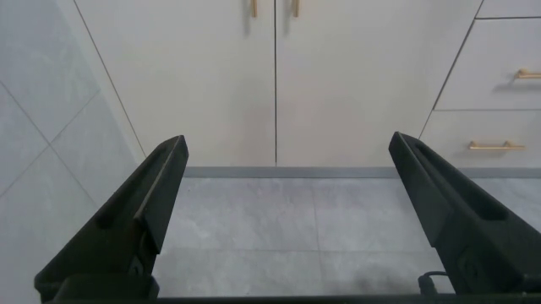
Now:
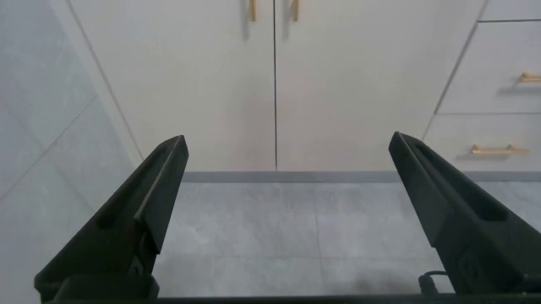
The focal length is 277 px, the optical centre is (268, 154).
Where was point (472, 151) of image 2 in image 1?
[469, 147]
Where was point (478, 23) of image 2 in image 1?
[475, 20]
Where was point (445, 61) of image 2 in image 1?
[444, 57]
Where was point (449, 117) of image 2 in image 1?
[447, 114]
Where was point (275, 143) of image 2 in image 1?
[276, 139]
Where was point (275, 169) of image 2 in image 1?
[275, 164]
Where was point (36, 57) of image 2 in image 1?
[40, 52]
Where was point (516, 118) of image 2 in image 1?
[514, 115]
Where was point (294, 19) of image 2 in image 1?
[295, 15]
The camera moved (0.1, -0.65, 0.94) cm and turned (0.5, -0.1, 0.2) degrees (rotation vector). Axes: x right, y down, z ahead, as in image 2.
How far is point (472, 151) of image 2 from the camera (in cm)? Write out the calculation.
Match in image 1: (469, 147)
Lens distortion: small
With the camera's turn undone = (469, 147) rotated by (-0.5, 0.1, -0.2) degrees = (470, 149)
Disparity in x = 470 − 472 = -2 px, too small to triangulate
Depth by eye ≈ 79.4 cm
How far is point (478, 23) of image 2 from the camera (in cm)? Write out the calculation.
Match in image 1: (475, 20)
Lens distortion: small
With the camera's turn undone = (475, 20) rotated by (-0.5, 0.1, -0.2) degrees = (474, 22)
Disparity in x = 474 − 478 = -4 px, too small to triangulate
Depth by eye ≈ 55.7 cm
